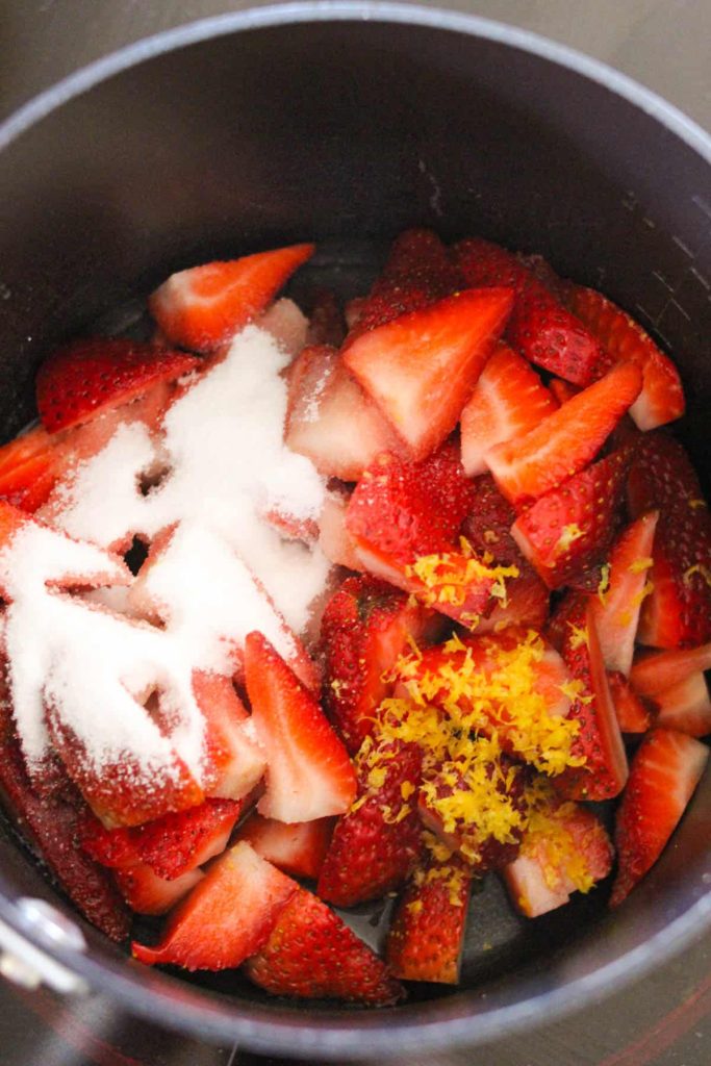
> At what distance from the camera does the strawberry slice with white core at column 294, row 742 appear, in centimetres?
The camera is 27.7 cm from the strawberry slice with white core at column 294, row 742.
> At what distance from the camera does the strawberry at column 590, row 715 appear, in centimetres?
The camera is 28.1 cm from the strawberry at column 590, row 715.
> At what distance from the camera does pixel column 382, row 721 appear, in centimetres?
The camera is 28.2 cm from pixel column 382, row 721.
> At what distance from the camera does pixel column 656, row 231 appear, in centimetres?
The camera is 28.3 cm from pixel column 656, row 231.
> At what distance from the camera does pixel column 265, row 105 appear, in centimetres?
The camera is 28.4 cm from pixel column 265, row 105.
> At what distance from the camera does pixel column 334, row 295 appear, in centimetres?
The camera is 31.7 cm from pixel column 334, row 295.
